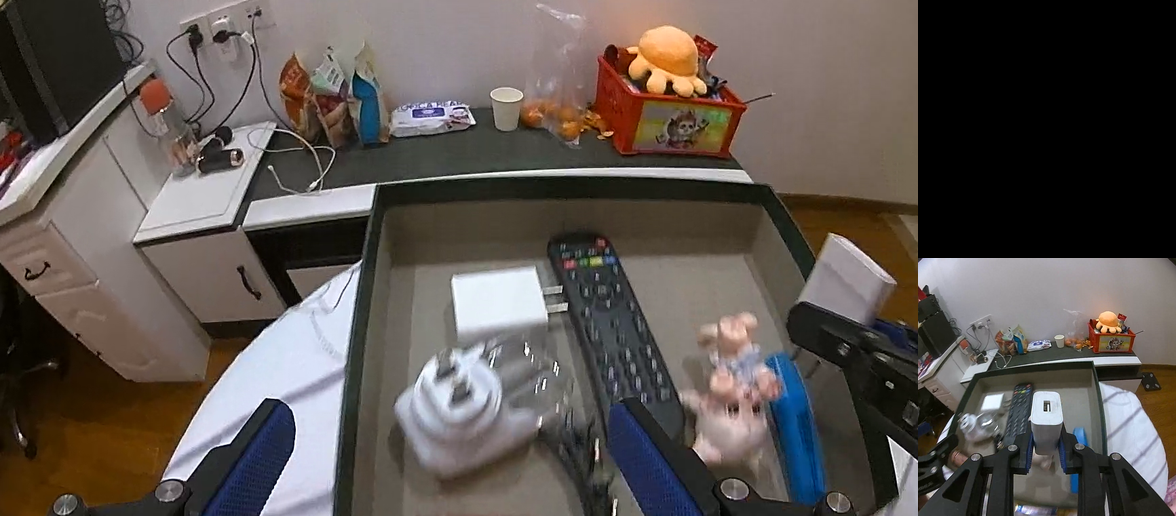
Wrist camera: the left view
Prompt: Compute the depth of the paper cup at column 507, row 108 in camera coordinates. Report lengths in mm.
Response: 885

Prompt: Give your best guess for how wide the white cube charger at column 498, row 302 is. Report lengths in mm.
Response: 50

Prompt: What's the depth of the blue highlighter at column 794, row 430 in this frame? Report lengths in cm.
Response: 16.7

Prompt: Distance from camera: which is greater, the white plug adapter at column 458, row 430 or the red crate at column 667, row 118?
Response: red crate

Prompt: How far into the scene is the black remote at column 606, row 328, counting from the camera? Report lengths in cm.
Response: 21.9

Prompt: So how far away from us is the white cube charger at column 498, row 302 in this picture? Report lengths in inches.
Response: 8.9

